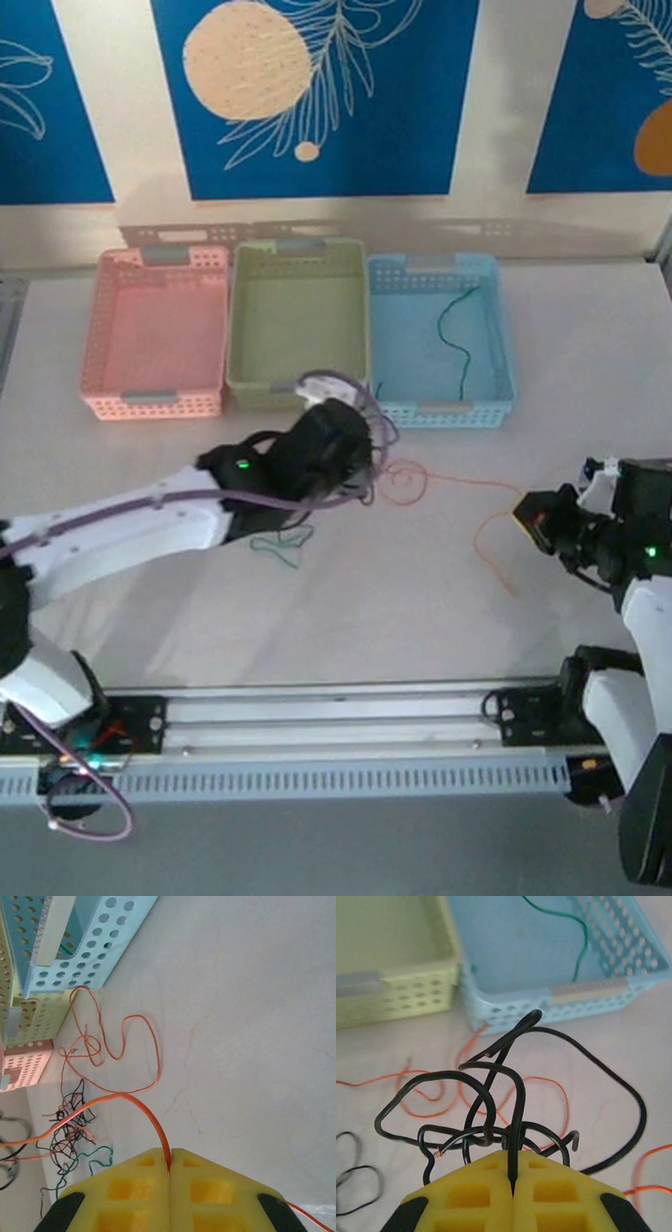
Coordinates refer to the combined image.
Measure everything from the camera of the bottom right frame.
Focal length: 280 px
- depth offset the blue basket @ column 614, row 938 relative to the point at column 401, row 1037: 5.4 cm
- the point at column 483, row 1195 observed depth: 7.2 cm
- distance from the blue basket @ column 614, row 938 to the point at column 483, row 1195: 34.8 cm
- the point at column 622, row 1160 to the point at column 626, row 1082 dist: 8.5 cm
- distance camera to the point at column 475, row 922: 34.8 cm
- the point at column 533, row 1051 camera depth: 29.8 cm
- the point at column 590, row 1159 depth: 26.5 cm
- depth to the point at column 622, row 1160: 27.1 cm
